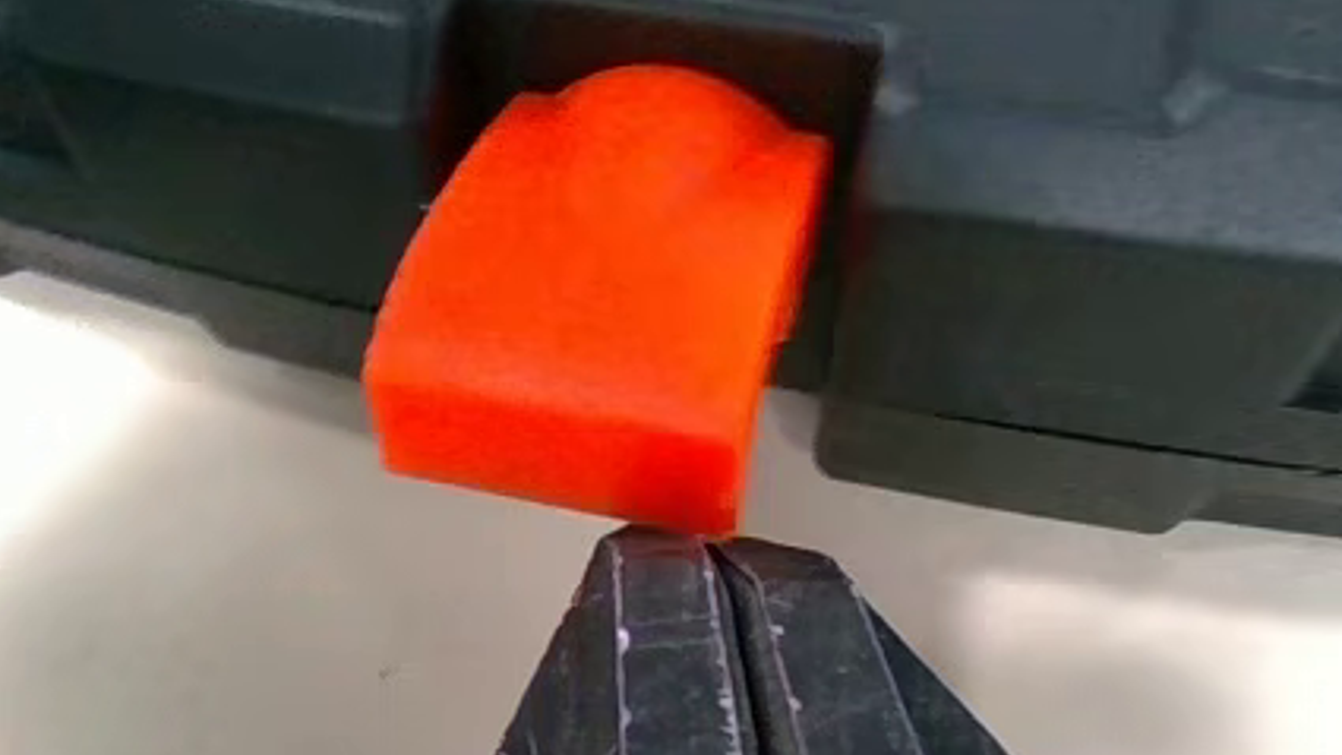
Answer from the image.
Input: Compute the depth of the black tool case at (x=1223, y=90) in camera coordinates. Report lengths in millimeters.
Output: 84 millimeters
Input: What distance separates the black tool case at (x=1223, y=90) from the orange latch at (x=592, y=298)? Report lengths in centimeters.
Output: 4.4 centimeters
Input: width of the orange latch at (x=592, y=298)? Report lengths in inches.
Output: 1.0 inches
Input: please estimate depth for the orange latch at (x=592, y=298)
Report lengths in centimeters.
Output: 8.4 centimeters
